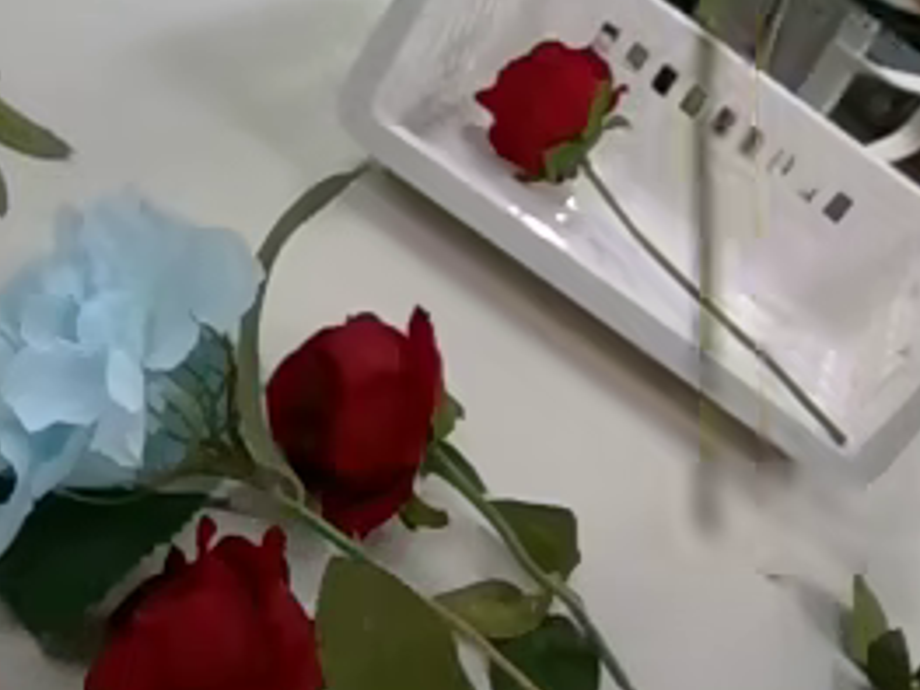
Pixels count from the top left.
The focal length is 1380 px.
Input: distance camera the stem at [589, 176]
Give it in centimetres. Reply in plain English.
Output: From the viewpoint of this photo, the stem at [589, 176] is 92.7 centimetres away.
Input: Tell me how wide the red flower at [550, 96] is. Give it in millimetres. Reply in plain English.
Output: A grasp on the red flower at [550, 96] requires a jaw opening of about 86 millimetres.
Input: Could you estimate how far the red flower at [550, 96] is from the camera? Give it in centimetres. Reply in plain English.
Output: The distance between the lens and the red flower at [550, 96] is 84.9 centimetres.
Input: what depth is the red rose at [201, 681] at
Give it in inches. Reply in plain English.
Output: Measured from the camera, the red rose at [201, 681] is 15.6 inches away.
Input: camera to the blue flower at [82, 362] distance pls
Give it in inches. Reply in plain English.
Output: Looking through the camera, the blue flower at [82, 362] is about 15.9 inches away.
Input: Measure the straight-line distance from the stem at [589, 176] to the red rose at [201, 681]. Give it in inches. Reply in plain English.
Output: The straight-line distance between the stem at [589, 176] and the red rose at [201, 681] is 23.0 inches.
